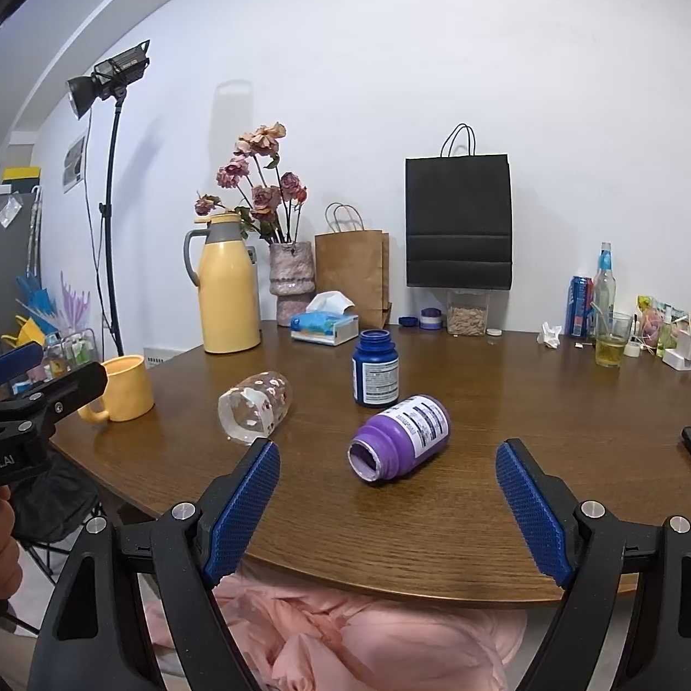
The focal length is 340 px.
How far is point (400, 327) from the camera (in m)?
0.918
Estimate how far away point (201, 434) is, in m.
0.374
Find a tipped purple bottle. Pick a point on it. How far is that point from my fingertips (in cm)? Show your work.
Where the fingertips would meet: pixel (390, 442), depth ≈ 12.9 cm
Tipped purple bottle: pixel (401, 437), depth ≈ 29.4 cm
Ahead = object depth - fingertip depth = 29.4 - 12.9 = 16.5 cm
Right of the fingertips ≈ 1.1 cm
Down from the fingertips ≈ 4.2 cm
Straight-line distance = √(ahead² + right² + down²) = √(16.5² + 1.1² + 4.2²) = 17.1 cm
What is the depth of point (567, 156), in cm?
70.4
